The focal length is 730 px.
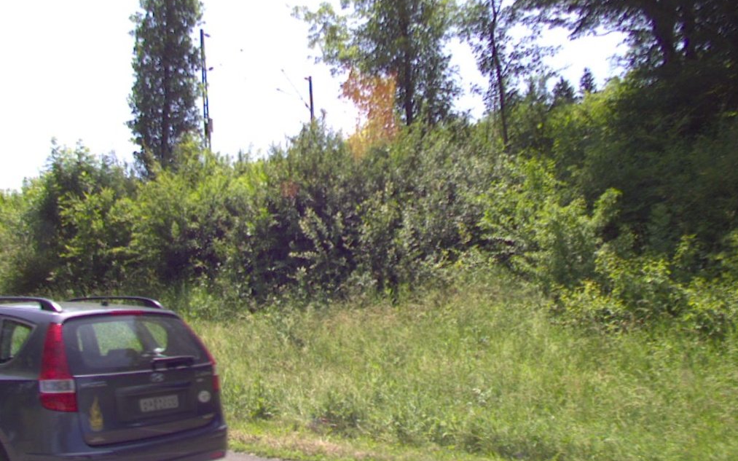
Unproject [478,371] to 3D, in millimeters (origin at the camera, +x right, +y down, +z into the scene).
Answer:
(1534, 1953, 10435)

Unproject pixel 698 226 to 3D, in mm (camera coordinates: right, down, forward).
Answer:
(5702, -27, 13437)

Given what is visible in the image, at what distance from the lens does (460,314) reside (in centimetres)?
1268

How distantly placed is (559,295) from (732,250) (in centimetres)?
267

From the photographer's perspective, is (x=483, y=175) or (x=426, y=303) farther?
(x=483, y=175)

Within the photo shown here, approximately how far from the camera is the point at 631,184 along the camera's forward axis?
15331 mm

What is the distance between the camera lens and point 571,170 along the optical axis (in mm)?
16831

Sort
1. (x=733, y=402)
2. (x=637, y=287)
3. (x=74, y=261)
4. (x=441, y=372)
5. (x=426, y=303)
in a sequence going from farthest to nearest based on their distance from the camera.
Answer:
(x=74, y=261) > (x=426, y=303) > (x=637, y=287) > (x=441, y=372) > (x=733, y=402)

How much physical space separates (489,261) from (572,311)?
12.2 ft

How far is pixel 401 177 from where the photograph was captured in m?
18.3

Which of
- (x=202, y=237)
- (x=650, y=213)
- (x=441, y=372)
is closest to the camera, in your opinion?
(x=441, y=372)

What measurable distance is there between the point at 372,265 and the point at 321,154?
3848 mm

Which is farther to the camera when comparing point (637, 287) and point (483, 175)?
point (483, 175)

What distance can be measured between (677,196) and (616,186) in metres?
1.12

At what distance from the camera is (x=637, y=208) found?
48.0 ft

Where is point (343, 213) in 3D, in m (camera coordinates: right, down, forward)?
(-0.60, -0.36, 16.38)

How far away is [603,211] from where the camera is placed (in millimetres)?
13178

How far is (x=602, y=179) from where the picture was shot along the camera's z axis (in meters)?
15.3

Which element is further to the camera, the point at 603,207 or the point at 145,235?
the point at 145,235

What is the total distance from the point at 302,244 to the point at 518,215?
4701 millimetres

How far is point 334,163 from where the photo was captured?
1707 centimetres

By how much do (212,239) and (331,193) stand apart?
491cm

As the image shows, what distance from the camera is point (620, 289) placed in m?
11.7
